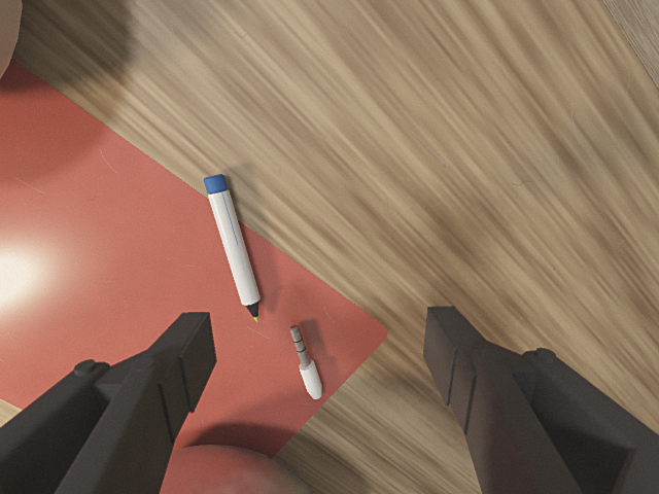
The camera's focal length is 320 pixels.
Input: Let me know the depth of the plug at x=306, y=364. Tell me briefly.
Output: The plug at x=306, y=364 is at a depth of 213 millimetres.
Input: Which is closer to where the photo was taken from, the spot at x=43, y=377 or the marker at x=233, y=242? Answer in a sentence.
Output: Weighing the spot at x=43, y=377 against the marker at x=233, y=242 for camera distance, the nearer is the marker at x=233, y=242.
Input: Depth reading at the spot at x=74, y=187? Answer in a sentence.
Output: Looking through the camera, the spot at x=74, y=187 is about 183 millimetres away.
